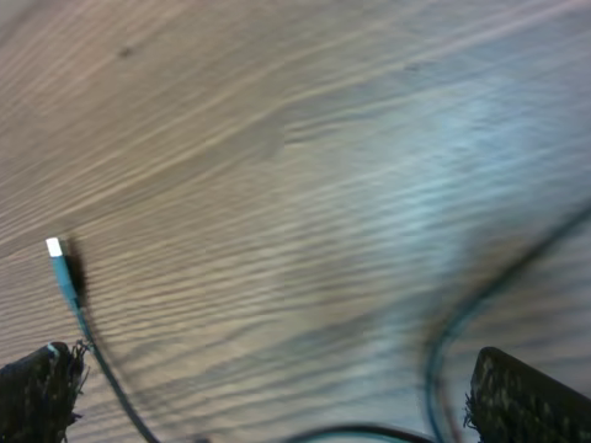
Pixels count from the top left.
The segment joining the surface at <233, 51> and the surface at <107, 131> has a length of 10.1 centimeters.
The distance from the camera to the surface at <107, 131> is 25.1 centimeters.
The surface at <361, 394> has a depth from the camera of 18.3 centimeters.
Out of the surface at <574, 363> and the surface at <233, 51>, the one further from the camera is the surface at <233, 51>.
